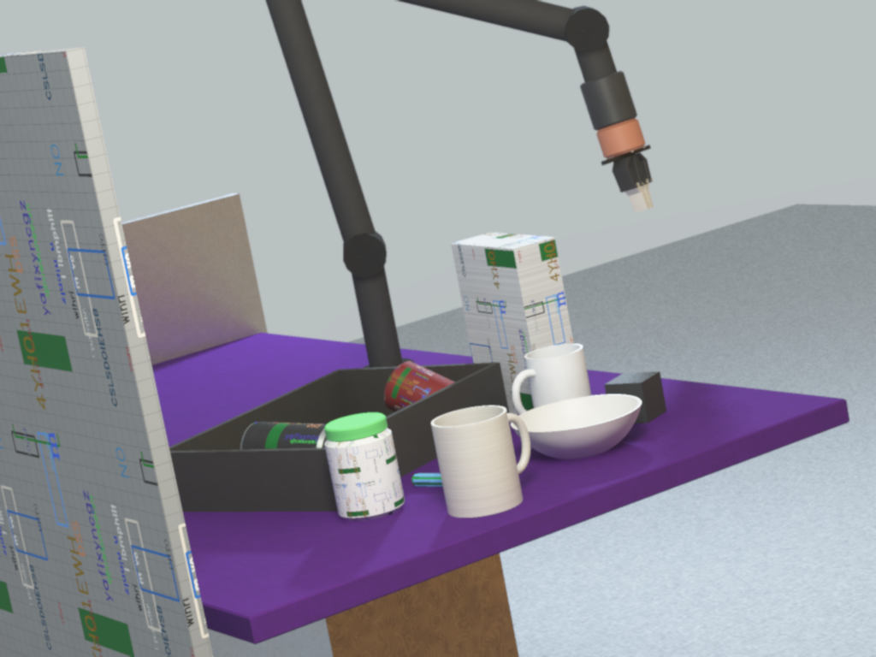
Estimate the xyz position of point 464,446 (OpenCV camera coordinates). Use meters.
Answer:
(0.029, 0.130, 2.749)

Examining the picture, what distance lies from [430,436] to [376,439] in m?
0.244

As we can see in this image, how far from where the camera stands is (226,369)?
153.36 inches

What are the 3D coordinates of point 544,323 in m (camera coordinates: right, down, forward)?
(0.134, -0.006, 3.143)

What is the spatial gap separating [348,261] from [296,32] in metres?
0.321

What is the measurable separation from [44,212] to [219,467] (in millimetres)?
556

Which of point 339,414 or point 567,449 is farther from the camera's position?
point 339,414

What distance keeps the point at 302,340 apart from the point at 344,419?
3.788 ft

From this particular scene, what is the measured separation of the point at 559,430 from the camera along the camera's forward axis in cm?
288.9

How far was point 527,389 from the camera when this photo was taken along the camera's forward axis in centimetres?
317.1

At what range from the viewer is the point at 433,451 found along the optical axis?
3062 millimetres

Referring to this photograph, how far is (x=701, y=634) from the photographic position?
4.691 metres

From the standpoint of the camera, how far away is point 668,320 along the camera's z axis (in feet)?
25.021

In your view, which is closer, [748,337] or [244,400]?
[244,400]

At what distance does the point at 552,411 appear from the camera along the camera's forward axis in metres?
3.029

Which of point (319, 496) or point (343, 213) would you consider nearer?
point (319, 496)

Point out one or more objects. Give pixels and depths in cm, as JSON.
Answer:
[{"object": "bowl", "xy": [580, 425], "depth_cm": 302.2}, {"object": "block", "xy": [641, 390], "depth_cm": 303.5}]

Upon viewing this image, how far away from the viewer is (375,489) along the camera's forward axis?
282.5 centimetres
